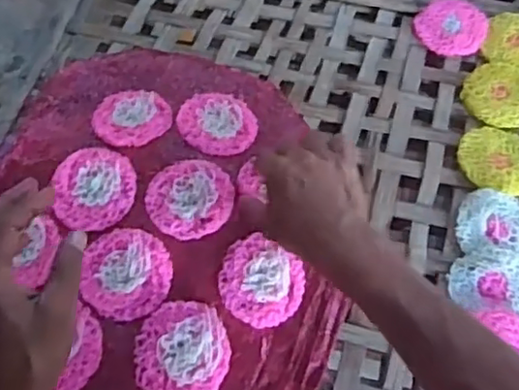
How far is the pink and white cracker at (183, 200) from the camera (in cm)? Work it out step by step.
Edge pixels: (144, 199), (235, 199)
Physical span ≈ 8.6 cm
Span in the image = 235 - 144 = 91 px
Focal length ≈ 610 px
Depth = focal length · physical span / span in the image = 610 · 8.6 / 91 = 57.6 cm
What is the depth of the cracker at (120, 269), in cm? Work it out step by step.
Edge pixels: (126, 228), (126, 322)
Physical span ≈ 8.3 cm
Span in the image = 322 - 228 = 94 px
Depth = focal length · physical span / span in the image = 610 · 8.3 / 94 = 53.9 cm
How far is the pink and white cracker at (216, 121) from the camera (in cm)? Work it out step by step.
Edge pixels: (175, 124), (258, 124)
Physical span ≈ 8.5 cm
Span in the image = 258 - 175 = 83 px
Depth = focal length · physical span / span in the image = 610 · 8.5 / 83 = 62.5 cm
